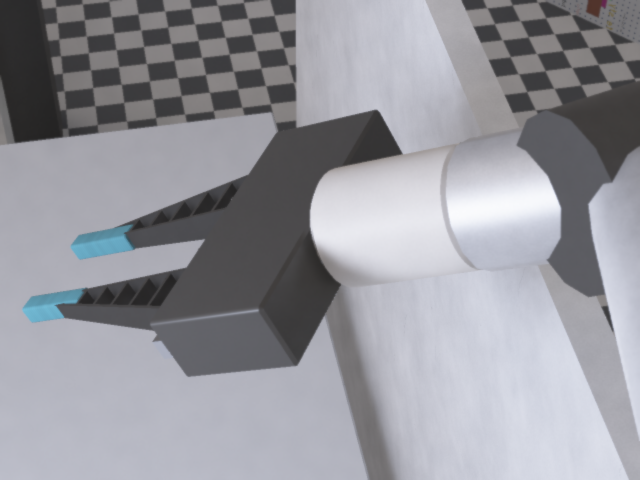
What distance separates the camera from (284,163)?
0.576m

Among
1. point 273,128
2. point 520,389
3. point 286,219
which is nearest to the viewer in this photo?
point 286,219

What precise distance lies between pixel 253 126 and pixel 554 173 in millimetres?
847

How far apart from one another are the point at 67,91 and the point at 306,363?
1304mm

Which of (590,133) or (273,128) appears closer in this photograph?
(590,133)

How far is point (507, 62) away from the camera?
232.6cm

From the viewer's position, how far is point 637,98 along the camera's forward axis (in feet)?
1.438

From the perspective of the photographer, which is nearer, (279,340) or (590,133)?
(590,133)

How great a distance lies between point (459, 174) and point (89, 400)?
636 mm

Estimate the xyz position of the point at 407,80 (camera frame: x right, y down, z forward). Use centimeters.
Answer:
(5.4, -9.9, 80.9)

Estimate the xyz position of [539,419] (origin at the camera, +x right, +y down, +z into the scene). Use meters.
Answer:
(0.105, 0.086, 0.628)

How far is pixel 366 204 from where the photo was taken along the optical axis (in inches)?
19.77

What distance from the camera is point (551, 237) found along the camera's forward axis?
0.463m

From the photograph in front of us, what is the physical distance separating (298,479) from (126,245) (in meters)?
0.421

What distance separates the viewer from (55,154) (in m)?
1.250

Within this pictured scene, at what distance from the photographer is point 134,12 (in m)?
2.416

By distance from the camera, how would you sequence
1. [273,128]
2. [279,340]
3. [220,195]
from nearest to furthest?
[279,340], [220,195], [273,128]

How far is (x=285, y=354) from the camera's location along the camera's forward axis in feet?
1.639

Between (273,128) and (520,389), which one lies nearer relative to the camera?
(520,389)

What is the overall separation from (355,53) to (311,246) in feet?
1.536

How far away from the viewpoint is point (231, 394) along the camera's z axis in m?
1.056

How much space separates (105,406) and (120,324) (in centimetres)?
48.6

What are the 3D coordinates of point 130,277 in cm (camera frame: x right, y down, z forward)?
(-16.5, 3.3, 114.2)
